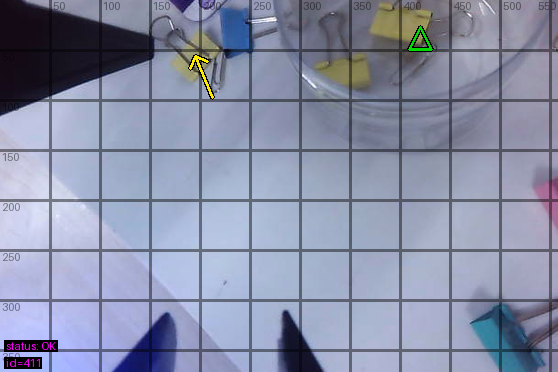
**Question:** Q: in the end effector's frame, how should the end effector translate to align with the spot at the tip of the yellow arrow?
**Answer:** left: 37 mm; up: 5 mm

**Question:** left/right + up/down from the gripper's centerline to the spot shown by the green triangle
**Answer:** right: 77 mm; up: 26 mm

